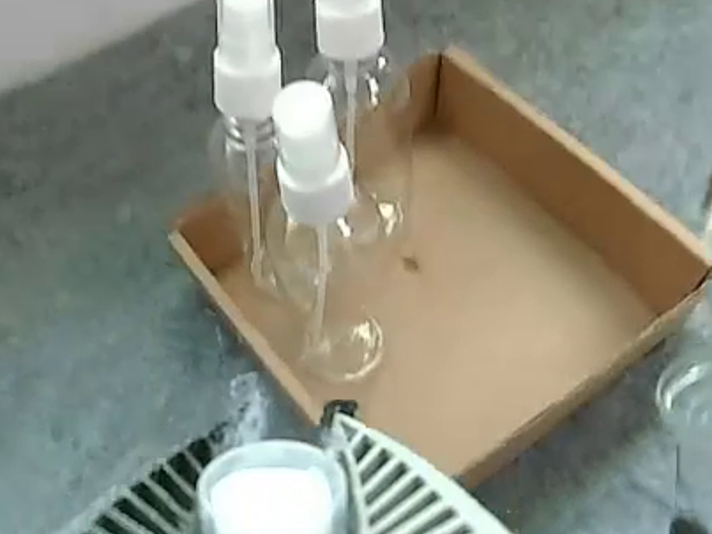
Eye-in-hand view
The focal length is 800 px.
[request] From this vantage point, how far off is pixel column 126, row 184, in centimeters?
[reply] around 40.7 cm
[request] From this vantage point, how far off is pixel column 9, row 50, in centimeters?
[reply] around 44.0 cm
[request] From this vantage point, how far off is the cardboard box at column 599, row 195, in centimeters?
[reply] around 35.1 cm
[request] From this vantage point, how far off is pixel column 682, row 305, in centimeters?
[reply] around 31.3 cm
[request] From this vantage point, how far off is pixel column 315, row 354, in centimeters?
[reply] around 34.4 cm
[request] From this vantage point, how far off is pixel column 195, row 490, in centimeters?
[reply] around 11.0 cm
